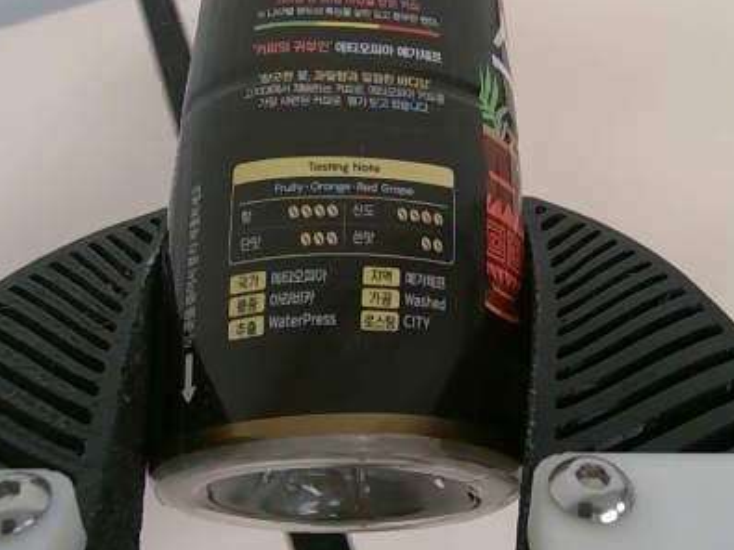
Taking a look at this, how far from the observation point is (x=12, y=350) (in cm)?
9.0

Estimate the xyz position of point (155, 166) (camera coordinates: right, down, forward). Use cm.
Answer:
(-9.5, -4.9, 32.8)

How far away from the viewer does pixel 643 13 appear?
1.144 feet

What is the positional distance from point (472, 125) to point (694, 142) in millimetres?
245

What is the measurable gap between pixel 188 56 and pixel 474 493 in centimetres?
30.9

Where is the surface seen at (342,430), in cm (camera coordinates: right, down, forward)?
(-0.3, 1.8, 8.9)

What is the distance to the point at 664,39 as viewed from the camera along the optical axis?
0.34 m

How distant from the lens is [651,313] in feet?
0.30

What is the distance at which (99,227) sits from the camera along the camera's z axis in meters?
0.32

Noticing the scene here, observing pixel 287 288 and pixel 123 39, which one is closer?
pixel 287 288

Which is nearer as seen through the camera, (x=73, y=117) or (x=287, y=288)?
(x=287, y=288)

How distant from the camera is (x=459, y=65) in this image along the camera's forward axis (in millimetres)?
107

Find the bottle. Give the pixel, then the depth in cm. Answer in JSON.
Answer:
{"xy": [342, 175], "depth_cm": 9.8}

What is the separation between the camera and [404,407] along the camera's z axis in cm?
9.0

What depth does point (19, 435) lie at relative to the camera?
0.260 feet

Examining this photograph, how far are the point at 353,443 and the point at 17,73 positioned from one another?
0.35 m

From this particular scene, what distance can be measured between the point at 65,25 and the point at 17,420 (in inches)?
13.95

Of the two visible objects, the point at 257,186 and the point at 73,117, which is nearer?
the point at 257,186
